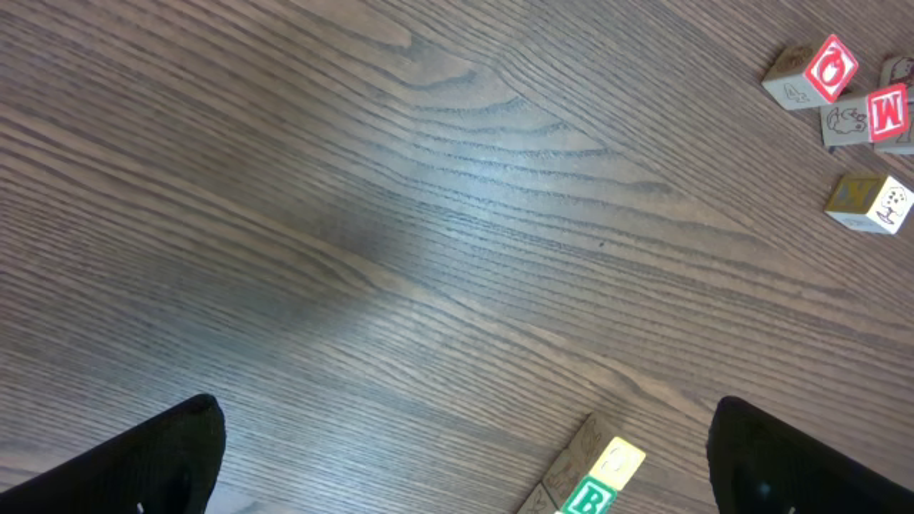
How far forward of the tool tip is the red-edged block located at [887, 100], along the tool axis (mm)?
230 mm
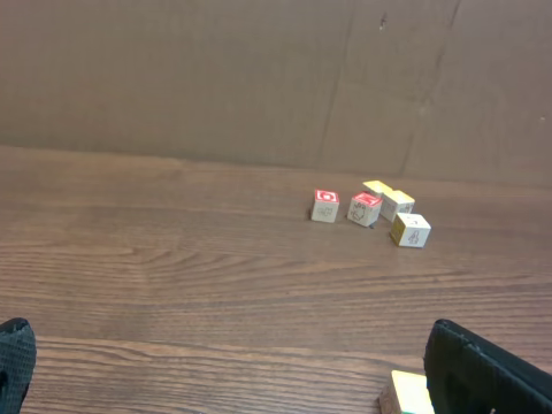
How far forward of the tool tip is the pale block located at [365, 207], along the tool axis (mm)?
352 mm
